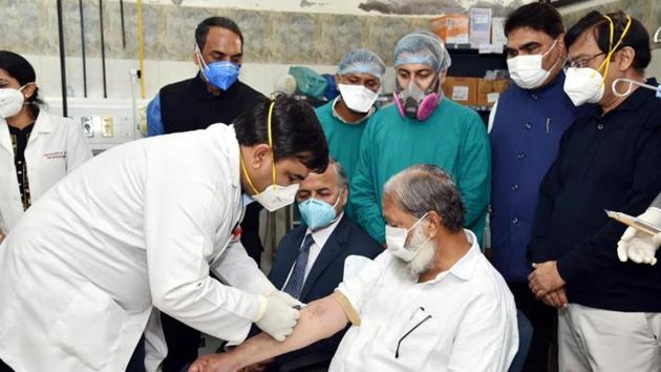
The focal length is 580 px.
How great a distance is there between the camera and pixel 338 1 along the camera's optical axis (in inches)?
169

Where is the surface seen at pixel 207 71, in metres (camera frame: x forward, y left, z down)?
(2.54, 0.55, -0.50)

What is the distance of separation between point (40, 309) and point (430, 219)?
1.05 m

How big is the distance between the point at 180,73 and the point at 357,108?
77.7 inches

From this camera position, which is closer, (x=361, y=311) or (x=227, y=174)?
(x=227, y=174)

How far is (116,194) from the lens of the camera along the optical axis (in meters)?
1.38

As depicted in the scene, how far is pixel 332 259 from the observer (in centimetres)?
203

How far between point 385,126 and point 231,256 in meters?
0.89

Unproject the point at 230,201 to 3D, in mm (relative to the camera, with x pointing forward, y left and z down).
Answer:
(1411, 246, 37)

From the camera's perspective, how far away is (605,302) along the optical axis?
5.83 ft

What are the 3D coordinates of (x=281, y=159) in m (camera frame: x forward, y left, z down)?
(1.38, 0.12, -0.06)

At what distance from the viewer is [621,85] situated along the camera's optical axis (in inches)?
71.9

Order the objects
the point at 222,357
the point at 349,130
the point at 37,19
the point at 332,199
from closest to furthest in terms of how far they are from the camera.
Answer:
the point at 222,357 < the point at 332,199 < the point at 349,130 < the point at 37,19

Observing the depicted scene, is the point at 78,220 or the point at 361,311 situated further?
the point at 361,311

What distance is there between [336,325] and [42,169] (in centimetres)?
155

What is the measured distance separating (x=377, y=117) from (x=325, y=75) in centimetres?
182

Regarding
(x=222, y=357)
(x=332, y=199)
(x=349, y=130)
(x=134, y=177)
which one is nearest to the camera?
(x=134, y=177)

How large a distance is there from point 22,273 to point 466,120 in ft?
5.30

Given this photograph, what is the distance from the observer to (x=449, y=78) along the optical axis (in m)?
3.98

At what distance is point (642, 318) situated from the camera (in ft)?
5.67

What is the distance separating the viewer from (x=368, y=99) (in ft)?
8.43

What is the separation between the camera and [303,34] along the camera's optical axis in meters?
4.24

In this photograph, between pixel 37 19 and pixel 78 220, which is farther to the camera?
pixel 37 19
